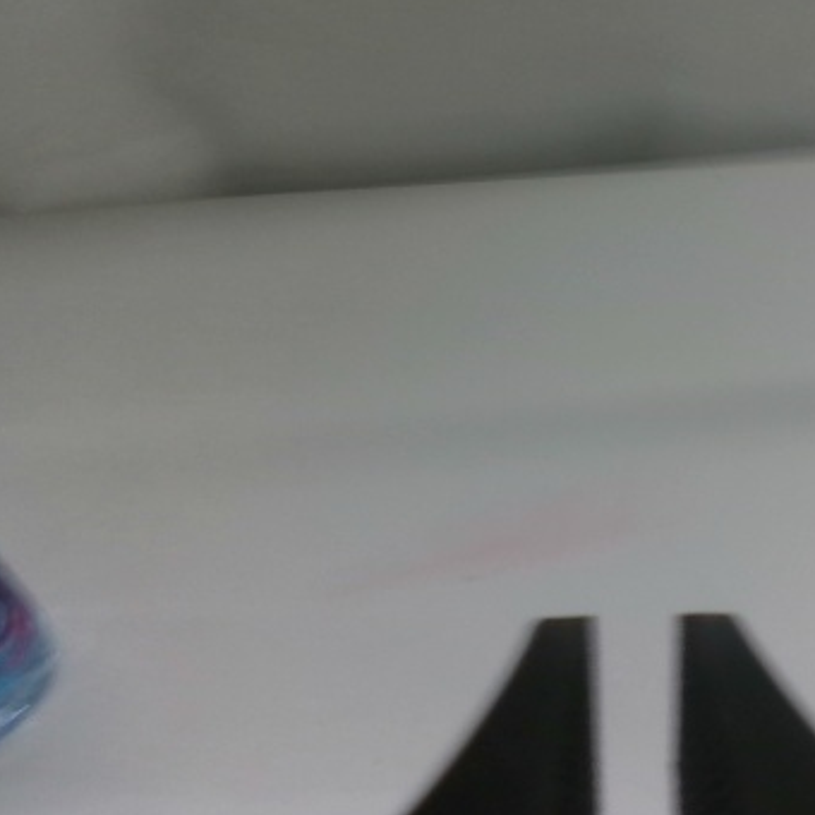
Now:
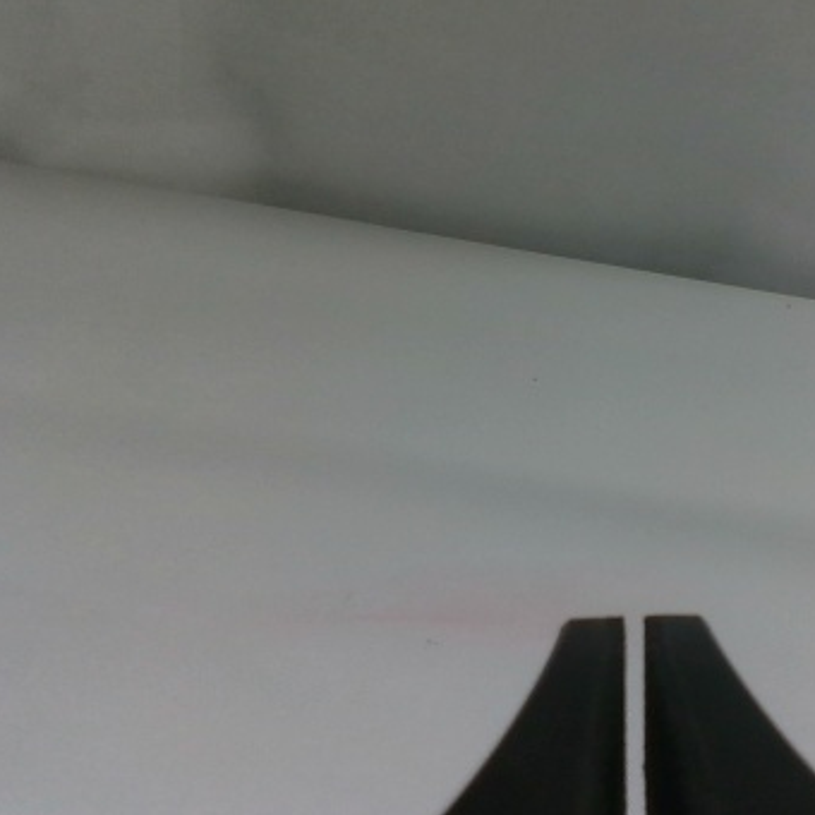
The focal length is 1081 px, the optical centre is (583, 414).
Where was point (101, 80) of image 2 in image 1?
[49, 126]
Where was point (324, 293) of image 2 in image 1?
[305, 277]
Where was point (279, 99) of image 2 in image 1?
[211, 101]
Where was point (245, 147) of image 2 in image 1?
[195, 150]
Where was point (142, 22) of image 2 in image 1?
[68, 66]
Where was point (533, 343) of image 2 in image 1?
[496, 278]
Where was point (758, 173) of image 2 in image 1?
[660, 56]
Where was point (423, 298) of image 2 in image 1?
[390, 258]
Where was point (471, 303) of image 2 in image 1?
[433, 251]
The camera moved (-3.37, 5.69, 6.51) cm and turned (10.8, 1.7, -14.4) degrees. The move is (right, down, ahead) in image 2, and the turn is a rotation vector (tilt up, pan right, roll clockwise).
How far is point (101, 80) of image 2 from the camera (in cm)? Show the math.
Match in image 1: (49, 126)
Lens distortion: small
With the camera's turn undone = (49, 126) rotated by (-10.8, -1.7, 14.4) degrees = (94, 209)
Disparity in y = 209 − 80 = 129 px
Pixels from centre = 209 − 414 = -205 px
Depth = (focal length × move down − pixels from centre × move ahead) / disparity = (1081 × 5.69 − (-205) × 6.51) / 129 = (6150.89 − (-1334.55)) / 129 = 7485.44 / 129 = 58.0 cm
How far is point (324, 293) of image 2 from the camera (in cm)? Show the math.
Match in image 1: (305, 277)
Lens distortion: small
With the camera's turn undone = (305, 277) rotated by (-10.8, -1.7, 14.4) degrees = (292, 411)
Disparity in y = 411 − 293 = 118 px
Pixels from centre = 411 − 414 = -3 px
Depth = (focal length × move down − pixels from centre × move ahead) / disparity = (1081 × 5.69 − (-3) × 6.51) / 118 = (6150.89 − (-19.53)) / 118 = 6170.42 / 118 = 52.3 cm
